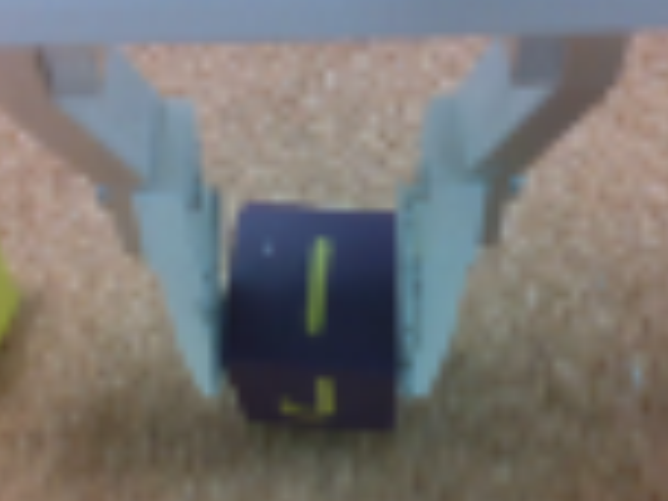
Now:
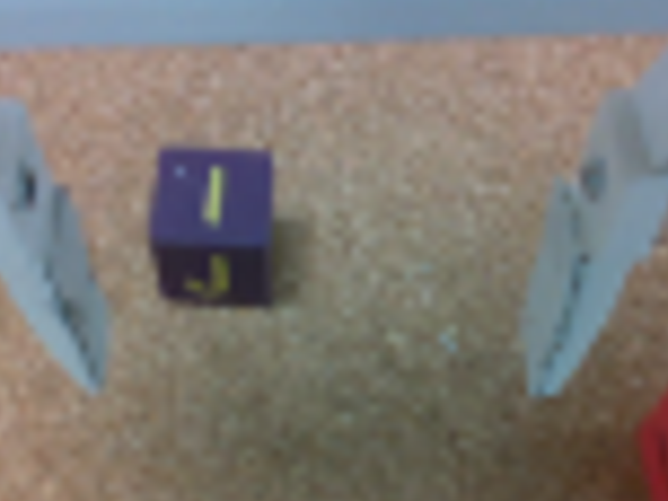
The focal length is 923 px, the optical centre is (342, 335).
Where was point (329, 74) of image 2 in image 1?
[464, 72]
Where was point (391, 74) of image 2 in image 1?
hidden
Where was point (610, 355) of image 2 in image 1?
out of view
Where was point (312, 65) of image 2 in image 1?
[443, 64]
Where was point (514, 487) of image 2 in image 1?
out of view
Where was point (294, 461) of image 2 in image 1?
out of view
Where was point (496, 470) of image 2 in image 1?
out of view
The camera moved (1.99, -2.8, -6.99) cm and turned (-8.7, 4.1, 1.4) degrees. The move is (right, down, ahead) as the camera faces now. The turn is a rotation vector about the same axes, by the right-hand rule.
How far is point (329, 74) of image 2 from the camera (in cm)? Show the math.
Same point in image 1: (464, 72)
Lens distortion: small
With the camera's turn undone = (464, 72) rotated by (8.7, -4.1, -1.4) degrees = (394, -88)
Shift in y = -88 - 74 = -162 px
Pixels from centre = -88 - 335 = -423 px
Depth = (focal length × move down - pixels from centre × move ahead) / shift = (923 × (-2.8) - (-423) × (-6.99)) / (-162) = (-2584.4 - 2956.77) / (-162) = -5541.17 / (-162) = 34.2 cm
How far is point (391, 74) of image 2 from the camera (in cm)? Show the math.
Same point in image 1: hidden, so can't triangulate
Depth by eye ≈ 34.5 cm
